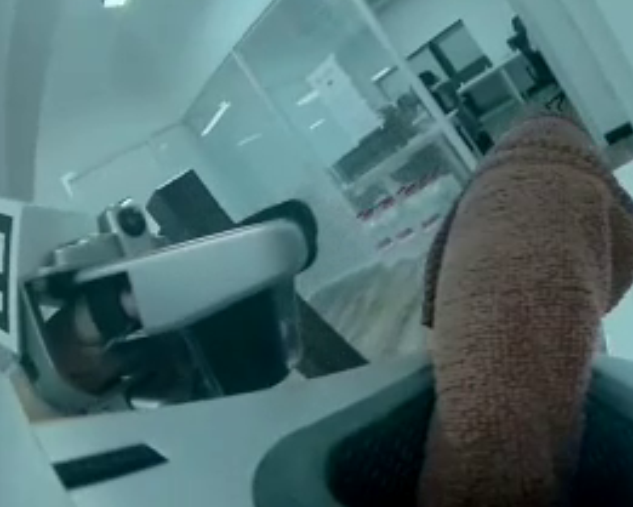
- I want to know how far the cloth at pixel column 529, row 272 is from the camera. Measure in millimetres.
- ~72 mm
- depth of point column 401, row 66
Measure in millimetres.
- ~2370 mm
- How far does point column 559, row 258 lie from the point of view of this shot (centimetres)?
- ~7.0 cm
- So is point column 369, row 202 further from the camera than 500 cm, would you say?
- no
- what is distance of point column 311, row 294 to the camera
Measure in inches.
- ~170.8 in
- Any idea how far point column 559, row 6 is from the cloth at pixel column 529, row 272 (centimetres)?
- ~236.4 cm
